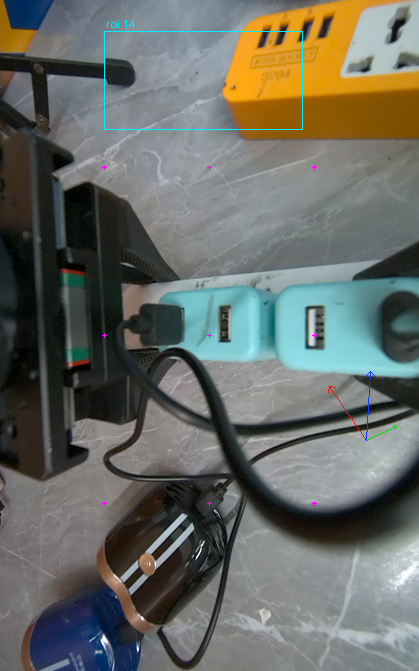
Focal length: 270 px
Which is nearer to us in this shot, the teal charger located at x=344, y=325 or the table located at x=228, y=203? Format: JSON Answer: {"value": "teal charger"}
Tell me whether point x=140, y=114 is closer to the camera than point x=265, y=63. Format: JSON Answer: {"value": false}
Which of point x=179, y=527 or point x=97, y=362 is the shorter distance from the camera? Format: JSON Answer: {"value": "point x=97, y=362"}
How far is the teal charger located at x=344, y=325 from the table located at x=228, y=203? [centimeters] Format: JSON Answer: {"value_cm": 14.3}
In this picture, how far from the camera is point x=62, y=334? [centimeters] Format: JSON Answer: {"value_cm": 8.2}
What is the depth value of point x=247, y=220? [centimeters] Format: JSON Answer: {"value_cm": 17.5}
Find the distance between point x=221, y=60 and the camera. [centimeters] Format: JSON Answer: {"value_cm": 19.3}
